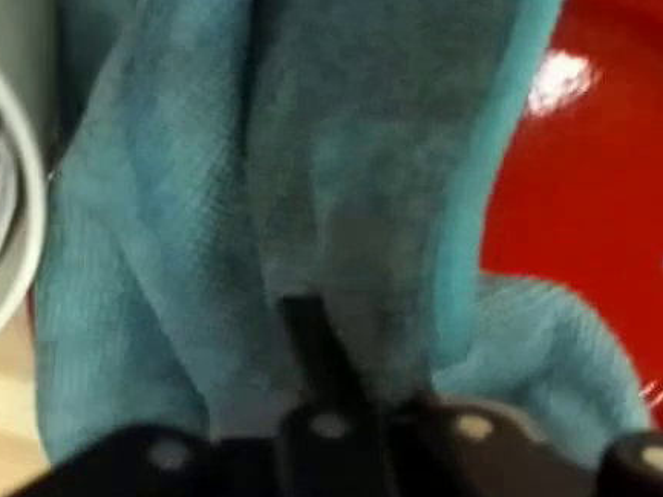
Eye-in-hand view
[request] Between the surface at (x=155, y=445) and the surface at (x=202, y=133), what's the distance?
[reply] 71 mm
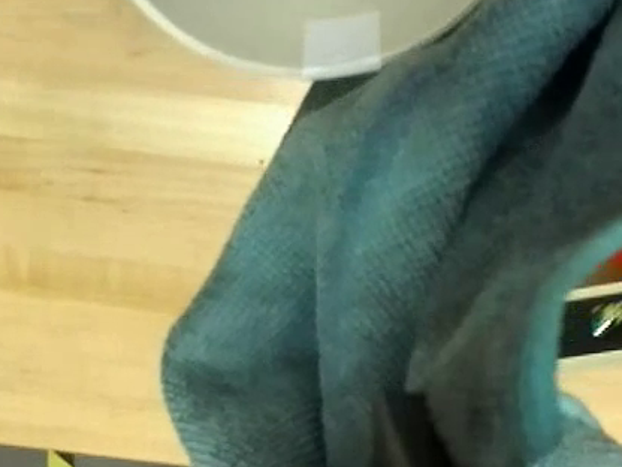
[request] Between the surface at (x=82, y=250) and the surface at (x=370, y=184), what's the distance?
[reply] 281 mm
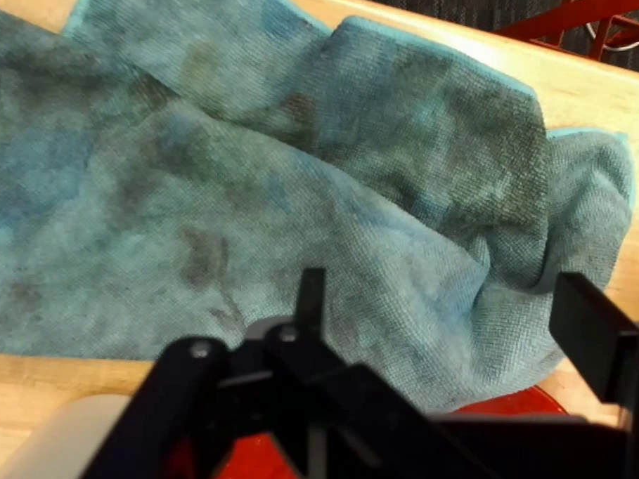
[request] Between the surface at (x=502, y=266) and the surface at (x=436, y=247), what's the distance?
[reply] 52 mm
